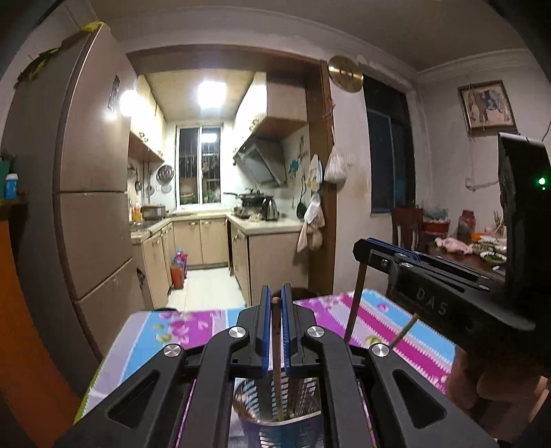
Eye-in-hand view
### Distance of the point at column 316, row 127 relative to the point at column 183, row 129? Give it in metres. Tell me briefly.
Just about 2.56m.

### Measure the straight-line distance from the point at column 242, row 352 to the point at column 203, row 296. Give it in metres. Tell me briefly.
Approximately 2.31m.

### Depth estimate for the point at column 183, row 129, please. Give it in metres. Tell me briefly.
It's 2.99m away.

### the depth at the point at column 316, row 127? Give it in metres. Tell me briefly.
Approximately 1.48m.

